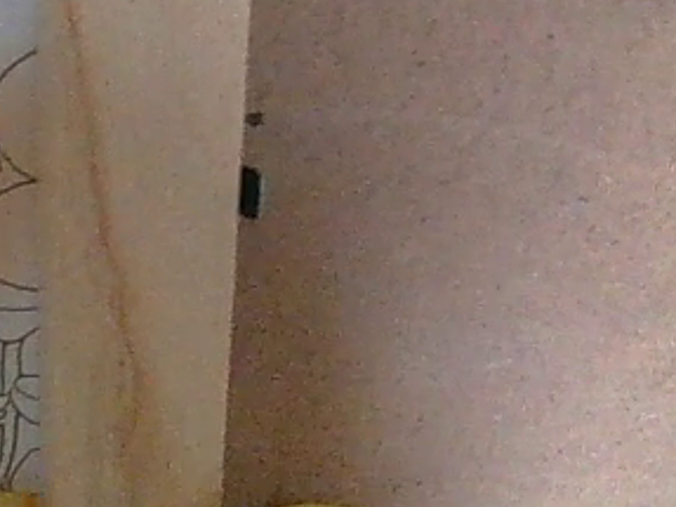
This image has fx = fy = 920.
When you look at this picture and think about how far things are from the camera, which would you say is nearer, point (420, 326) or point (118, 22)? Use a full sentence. Measured from the camera, the closer of point (420, 326) and point (118, 22) is point (118, 22).
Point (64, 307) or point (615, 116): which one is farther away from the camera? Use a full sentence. Of the two, point (64, 307) and point (615, 116), the farther is point (615, 116).
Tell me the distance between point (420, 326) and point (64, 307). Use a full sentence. Measured point to point, point (420, 326) and point (64, 307) are 3.9 centimeters apart.
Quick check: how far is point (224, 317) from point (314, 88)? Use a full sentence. Point (224, 317) and point (314, 88) are 2.3 centimeters apart.
